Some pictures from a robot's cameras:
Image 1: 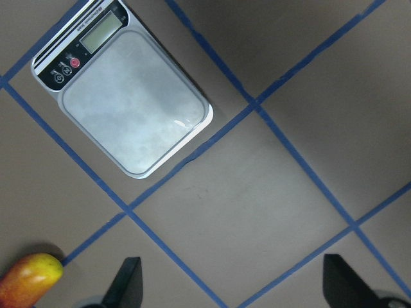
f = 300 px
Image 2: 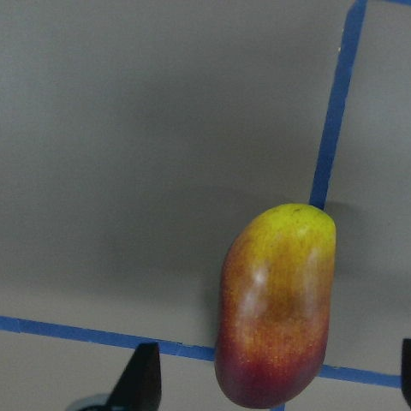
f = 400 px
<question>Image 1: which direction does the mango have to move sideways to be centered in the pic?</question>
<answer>right</answer>
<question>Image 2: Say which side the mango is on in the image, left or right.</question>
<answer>right</answer>
